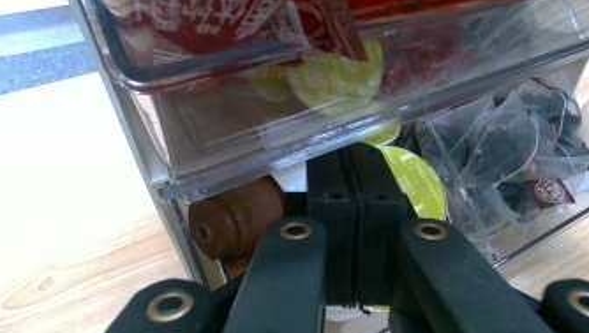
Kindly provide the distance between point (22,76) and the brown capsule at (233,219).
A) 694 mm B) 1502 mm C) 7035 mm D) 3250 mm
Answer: B)
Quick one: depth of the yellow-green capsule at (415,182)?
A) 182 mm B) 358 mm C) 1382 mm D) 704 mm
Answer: A)
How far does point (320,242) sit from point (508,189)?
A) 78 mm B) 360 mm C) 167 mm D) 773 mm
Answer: C)
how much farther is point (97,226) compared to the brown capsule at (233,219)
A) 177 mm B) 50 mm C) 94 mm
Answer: C)
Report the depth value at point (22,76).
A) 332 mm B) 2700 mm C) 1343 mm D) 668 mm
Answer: C)
